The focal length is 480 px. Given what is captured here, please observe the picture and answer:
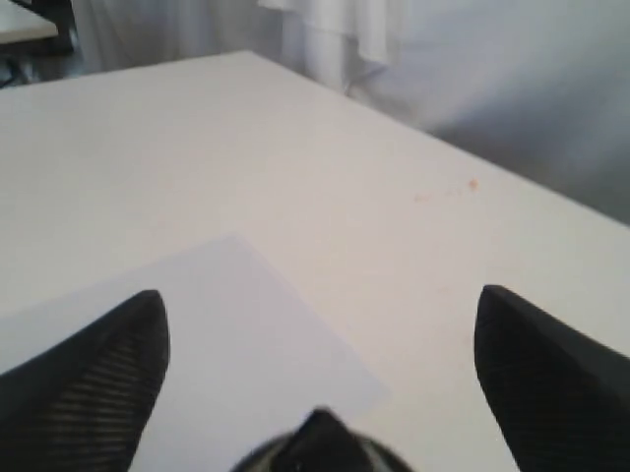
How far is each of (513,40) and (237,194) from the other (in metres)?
0.418

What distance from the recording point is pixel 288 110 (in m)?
0.721

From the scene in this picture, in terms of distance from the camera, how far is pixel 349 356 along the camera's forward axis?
12.95 inches

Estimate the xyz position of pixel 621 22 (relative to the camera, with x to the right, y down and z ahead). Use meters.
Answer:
(0.336, -0.212, 0.534)

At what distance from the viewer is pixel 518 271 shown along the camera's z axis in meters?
0.406

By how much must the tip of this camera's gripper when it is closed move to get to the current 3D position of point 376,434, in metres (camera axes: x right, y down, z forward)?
(0.035, 0.092, 0.162)

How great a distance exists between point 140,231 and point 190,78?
18.92 inches

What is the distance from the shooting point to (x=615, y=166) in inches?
22.90

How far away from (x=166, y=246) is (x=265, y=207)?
0.344 ft

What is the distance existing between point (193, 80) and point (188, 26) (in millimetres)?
523

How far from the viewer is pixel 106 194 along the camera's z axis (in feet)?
1.666

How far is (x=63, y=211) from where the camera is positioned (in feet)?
1.569

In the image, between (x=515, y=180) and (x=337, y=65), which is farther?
(x=337, y=65)

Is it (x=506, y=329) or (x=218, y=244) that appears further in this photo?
(x=218, y=244)

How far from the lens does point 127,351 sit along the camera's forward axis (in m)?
0.099

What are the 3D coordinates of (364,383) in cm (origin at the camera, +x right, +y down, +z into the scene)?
(3.3, 10.7, 31.1)

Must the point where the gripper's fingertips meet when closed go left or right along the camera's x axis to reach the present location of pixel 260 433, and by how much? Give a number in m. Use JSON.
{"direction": "left", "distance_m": 0.032}

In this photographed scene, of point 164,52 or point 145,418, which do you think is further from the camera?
point 164,52

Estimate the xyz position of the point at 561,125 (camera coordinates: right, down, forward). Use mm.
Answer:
(313, -115, 619)

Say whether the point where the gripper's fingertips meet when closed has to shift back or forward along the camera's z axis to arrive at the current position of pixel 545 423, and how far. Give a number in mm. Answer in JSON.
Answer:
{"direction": "back", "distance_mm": 31}

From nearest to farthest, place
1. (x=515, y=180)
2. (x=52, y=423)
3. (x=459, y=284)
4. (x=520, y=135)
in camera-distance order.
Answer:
(x=52, y=423)
(x=459, y=284)
(x=515, y=180)
(x=520, y=135)

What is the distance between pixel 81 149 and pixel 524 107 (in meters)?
0.571

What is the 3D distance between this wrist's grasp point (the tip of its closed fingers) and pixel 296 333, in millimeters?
232

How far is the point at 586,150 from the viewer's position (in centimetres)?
60.4

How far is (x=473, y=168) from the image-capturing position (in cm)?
56.3

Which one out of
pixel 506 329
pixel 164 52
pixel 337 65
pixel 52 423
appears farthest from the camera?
pixel 164 52

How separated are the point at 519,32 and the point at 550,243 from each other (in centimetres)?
32.8
